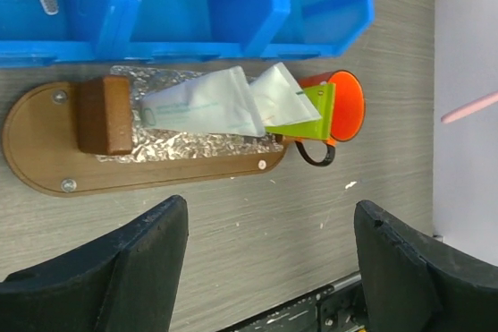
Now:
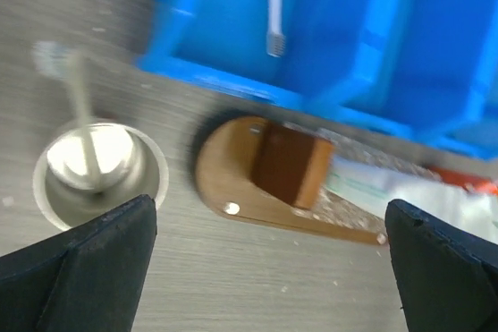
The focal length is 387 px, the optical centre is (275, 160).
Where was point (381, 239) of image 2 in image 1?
[261, 165]
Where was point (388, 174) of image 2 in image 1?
[185, 85]
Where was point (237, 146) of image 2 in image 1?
[45, 119]
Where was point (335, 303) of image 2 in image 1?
[247, 243]
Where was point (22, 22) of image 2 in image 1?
out of view
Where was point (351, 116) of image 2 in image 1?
[161, 49]
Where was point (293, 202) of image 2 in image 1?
[108, 150]
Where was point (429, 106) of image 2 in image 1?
[245, 15]
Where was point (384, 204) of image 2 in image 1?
[193, 116]
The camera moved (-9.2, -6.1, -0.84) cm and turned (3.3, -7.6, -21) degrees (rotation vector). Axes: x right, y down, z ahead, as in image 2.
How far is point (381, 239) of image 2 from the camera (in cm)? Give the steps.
Same point in image 1: (261, 165)
Lens distortion: small
Corrected for the turn = (261, 165) rotated by (-3.3, 7.6, 21) degrees = (306, 191)
Shift in x = 306 - 381 = -75 px
Pixels from centre = 306 - 275 = 31 px
Depth = (focal length · move right - pixels from centre · move ahead) / shift = (387 · (-9.2) - 31 · (-0.84)) / (-75) = (-3560.4 - (-26.04)) / (-75) = -3534.36 / (-75) = 47.1 cm
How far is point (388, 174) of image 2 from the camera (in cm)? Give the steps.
Same point in image 1: (185, 85)
Lens distortion: small
Corrected for the turn = (185, 85) rotated by (-3.3, 7.6, 21) degrees = (265, 91)
Shift in x = 265 - 388 = -123 px
Pixels from centre = 265 - 275 = -10 px
Depth = (focal length · move right - pixels from centre · move ahead) / shift = (387 · (-9.2) - (-10) · (-0.84)) / (-123) = (-3560.4 - 8.4) / (-123) = -3568.8 / (-123) = 29.0 cm
